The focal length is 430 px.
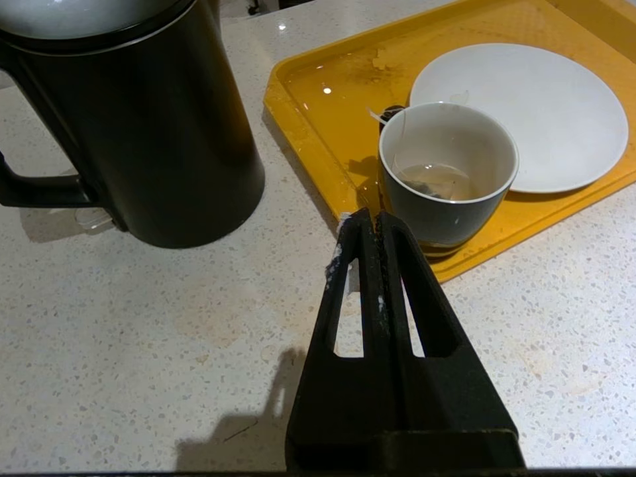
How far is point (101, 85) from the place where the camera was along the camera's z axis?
239 mm

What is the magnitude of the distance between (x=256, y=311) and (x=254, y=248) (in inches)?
2.22

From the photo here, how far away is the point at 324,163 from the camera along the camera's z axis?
1.221 ft

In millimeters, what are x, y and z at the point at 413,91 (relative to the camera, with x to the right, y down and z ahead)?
(97, -148, 433)

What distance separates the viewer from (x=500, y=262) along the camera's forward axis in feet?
1.136

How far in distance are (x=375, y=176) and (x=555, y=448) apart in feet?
0.821

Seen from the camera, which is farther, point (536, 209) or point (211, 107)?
point (536, 209)

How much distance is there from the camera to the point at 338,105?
0.451m

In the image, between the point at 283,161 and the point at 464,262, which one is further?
the point at 283,161

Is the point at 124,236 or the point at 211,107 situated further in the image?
the point at 124,236

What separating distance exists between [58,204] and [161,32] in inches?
6.71

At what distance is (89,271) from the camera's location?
360 millimetres

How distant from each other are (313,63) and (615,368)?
403mm

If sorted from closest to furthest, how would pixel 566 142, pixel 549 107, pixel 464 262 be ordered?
pixel 464 262 < pixel 566 142 < pixel 549 107

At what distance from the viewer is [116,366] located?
1.037 feet

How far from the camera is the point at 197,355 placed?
318mm

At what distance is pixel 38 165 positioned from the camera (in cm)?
43.2

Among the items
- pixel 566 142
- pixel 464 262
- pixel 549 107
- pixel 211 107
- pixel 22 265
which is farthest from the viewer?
pixel 549 107

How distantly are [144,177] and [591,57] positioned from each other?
0.492 meters

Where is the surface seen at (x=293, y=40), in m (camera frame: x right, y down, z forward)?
(-0.029, -0.234, 0.511)

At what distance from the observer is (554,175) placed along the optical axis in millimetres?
372

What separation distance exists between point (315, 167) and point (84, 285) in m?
0.211

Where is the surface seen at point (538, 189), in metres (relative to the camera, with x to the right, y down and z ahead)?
(0.189, -0.042, 0.361)
